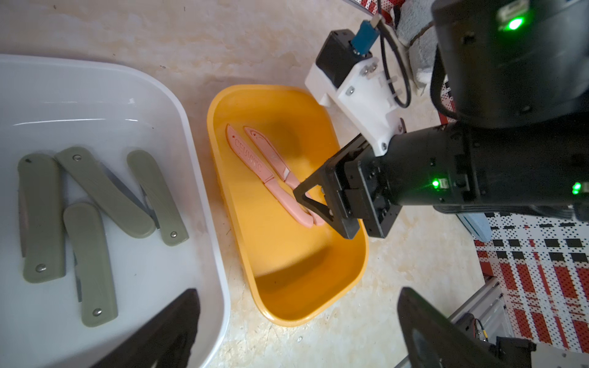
How much should the hand move in the plane normal to the approach direction to point right at the white box seen at column 95, row 95? Answer: left: 0.181 m / up: 0.069 m
what is distance of the white box seen at column 95, row 95 to the camera Answer: 0.185 m
